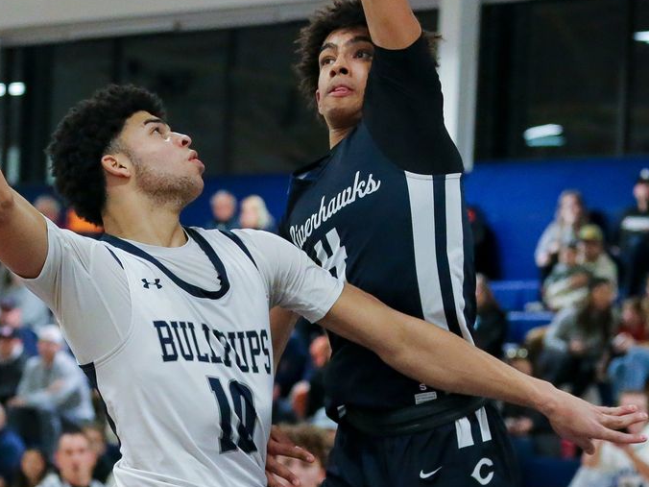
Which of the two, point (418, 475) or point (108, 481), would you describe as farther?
point (108, 481)

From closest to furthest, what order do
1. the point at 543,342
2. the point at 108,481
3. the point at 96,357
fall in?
the point at 96,357 → the point at 108,481 → the point at 543,342

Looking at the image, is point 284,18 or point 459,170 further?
point 284,18

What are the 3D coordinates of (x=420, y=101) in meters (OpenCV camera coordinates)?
(0.26, -0.38, 3.95)

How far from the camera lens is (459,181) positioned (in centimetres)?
409

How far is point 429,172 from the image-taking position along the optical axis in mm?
4041

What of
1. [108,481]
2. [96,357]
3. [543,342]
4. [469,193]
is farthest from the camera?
[469,193]

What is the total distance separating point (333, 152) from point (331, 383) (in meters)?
0.67

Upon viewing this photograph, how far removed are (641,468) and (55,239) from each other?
6.33 meters

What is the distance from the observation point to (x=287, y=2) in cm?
1726

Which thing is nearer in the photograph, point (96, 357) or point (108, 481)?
point (96, 357)

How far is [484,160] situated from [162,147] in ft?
41.3

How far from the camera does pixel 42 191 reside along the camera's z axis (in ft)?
61.1

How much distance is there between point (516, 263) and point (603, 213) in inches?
57.4

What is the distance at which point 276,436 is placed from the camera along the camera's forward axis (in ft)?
13.3

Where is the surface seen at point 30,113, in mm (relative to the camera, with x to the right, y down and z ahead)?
(-3903, -1719, 19212)

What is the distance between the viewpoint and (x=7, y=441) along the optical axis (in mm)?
11959

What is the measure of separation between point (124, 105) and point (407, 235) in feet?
2.80

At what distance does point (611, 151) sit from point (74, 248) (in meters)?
12.9

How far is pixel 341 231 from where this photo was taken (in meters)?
4.09

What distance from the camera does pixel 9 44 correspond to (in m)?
19.3

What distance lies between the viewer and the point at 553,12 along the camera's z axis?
16.1 m

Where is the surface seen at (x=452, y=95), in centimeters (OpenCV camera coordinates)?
(139, -160, 1579)
